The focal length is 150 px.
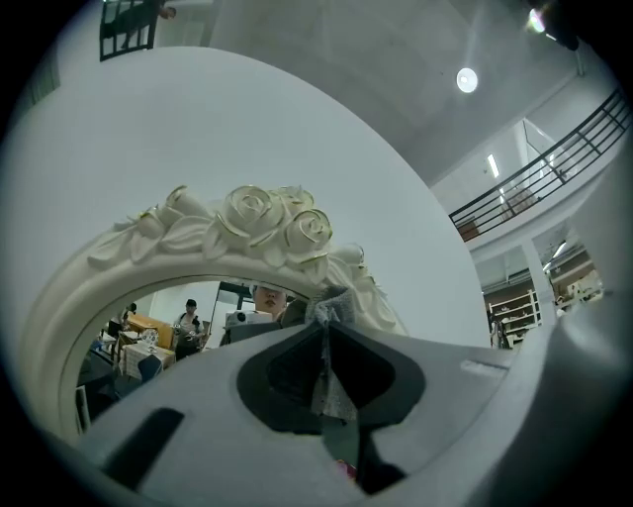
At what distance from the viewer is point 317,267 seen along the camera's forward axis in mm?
134

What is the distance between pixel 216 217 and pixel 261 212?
36 millimetres

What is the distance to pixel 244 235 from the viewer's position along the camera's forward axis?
0.11 meters

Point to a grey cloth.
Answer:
(330,309)

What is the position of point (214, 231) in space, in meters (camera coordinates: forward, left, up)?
(0.100, 0.080, 0.016)

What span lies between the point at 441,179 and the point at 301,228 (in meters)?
5.04

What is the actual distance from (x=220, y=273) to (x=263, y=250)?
4.3 centimetres

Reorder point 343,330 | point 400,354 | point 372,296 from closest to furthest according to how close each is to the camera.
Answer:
point 400,354, point 343,330, point 372,296

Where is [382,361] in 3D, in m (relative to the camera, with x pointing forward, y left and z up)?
(0.061, -0.031, -0.055)

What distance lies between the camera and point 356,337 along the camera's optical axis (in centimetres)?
8.1

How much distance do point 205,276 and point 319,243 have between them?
10.2 cm

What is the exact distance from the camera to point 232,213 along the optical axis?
4.15 inches

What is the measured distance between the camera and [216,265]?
0.341 feet

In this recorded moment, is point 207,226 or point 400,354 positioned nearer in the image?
point 400,354

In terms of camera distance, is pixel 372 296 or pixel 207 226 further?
pixel 372 296

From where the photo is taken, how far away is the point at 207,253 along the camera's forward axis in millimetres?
98

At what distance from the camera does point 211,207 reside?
0.10 m

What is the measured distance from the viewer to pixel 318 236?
12.9 cm
